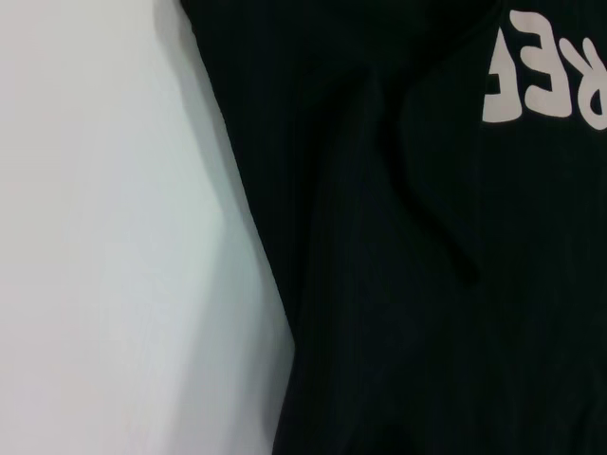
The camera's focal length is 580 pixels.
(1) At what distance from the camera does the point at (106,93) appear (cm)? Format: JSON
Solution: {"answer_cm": 17.0}
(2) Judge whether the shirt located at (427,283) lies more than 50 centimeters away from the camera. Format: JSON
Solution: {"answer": false}
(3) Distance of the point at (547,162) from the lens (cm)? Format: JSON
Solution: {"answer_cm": 26.6}
